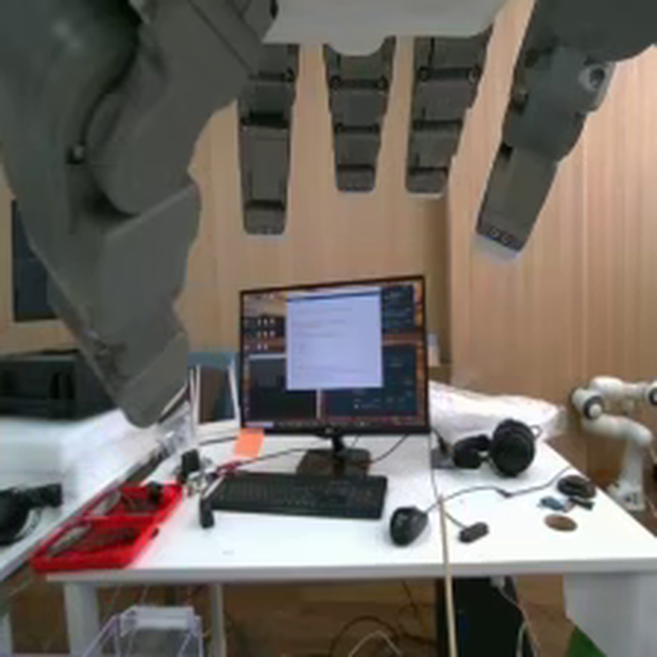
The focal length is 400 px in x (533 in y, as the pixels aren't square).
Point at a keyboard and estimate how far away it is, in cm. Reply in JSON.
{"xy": [318, 497], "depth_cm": 95.9}
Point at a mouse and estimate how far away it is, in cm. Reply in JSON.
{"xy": [406, 523], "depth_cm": 79.4}
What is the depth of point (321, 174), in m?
2.768
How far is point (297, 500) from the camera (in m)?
0.952
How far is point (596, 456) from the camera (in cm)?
257.6
